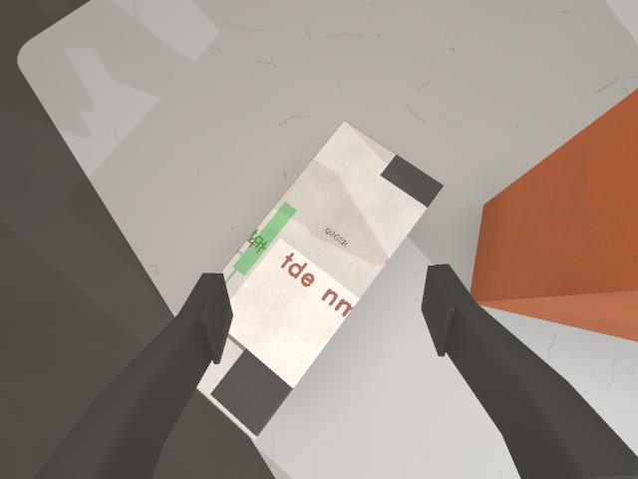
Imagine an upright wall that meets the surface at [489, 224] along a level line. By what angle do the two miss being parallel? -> about 0 degrees
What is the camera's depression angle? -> about 78 degrees
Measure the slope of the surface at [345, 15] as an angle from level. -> about 0 degrees
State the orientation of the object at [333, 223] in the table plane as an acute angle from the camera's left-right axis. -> about 52 degrees
